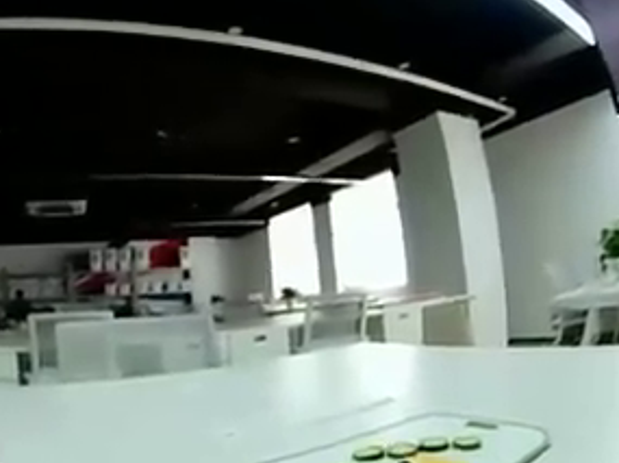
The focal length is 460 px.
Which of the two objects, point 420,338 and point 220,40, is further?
point 420,338

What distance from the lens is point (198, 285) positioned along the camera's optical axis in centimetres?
560.0

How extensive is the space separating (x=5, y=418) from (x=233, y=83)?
11.706 ft

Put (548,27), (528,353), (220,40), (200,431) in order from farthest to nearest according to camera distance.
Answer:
(548,27) > (220,40) > (528,353) > (200,431)

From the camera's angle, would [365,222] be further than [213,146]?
Yes

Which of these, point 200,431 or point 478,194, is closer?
point 200,431

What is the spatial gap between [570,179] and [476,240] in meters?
1.400

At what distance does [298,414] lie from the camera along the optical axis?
2.133 ft

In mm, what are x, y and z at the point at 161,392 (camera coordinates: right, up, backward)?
(-287, -327, -850)

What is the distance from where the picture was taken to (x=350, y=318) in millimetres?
3037

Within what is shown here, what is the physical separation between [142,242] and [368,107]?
3.362 m

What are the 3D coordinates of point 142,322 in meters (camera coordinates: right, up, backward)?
(-0.445, -0.249, -1.161)

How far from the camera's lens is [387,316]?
132.15 inches

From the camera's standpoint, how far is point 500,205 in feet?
17.482

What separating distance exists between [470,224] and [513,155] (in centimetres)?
137.0

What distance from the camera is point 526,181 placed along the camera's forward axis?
503.2 cm

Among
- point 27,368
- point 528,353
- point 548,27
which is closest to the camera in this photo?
point 528,353

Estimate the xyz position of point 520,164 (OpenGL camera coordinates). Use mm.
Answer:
(2590, 795, -5106)

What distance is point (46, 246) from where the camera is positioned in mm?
5200

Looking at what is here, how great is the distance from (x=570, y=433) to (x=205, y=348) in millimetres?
1014

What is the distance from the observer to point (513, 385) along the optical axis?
0.647m

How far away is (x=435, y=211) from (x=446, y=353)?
3837 mm

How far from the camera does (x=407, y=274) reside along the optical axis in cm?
506.7
